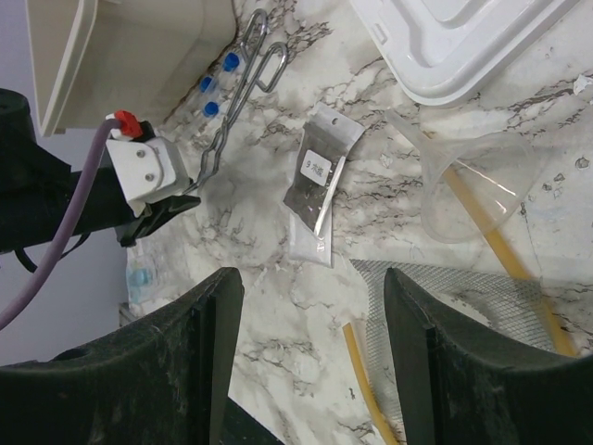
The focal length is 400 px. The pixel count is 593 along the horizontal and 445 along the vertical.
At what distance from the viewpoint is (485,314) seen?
0.221 meters

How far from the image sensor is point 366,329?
0.299 m

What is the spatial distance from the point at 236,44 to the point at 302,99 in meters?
0.131

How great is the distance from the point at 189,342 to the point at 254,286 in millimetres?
329

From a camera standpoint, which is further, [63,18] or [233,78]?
[63,18]

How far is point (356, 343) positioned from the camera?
30.4cm

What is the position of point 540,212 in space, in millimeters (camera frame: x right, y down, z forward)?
(126, -5, 197)

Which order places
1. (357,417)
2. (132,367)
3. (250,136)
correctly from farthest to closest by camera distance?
(250,136) → (357,417) → (132,367)

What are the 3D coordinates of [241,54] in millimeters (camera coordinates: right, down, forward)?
(-56, -172, 417)

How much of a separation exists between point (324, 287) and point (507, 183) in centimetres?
17.1

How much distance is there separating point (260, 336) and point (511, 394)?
15.34 inches

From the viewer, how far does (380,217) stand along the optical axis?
0.282 metres

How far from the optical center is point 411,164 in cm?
25.9

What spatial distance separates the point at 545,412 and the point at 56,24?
0.688 m

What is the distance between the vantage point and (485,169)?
0.218 m

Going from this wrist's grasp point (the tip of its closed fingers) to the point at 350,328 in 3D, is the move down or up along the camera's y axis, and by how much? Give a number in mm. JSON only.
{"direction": "down", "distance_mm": 61}

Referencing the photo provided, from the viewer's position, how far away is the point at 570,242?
0.187 m

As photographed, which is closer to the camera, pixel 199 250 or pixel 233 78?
pixel 233 78

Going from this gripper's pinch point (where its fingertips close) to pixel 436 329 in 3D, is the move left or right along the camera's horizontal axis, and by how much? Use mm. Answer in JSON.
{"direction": "right", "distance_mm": 24}

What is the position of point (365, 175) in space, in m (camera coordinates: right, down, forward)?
(0.051, -0.034, 0.291)

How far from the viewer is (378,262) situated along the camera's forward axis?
28.3cm

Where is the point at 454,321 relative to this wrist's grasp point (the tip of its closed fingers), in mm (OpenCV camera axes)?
(31, 3, -60)

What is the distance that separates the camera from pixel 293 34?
13.68 inches

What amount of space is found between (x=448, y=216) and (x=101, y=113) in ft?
1.416

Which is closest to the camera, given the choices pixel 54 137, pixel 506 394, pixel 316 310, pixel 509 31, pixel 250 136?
pixel 506 394

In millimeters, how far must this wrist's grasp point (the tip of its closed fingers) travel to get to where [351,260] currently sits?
162

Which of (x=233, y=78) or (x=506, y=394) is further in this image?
(x=233, y=78)
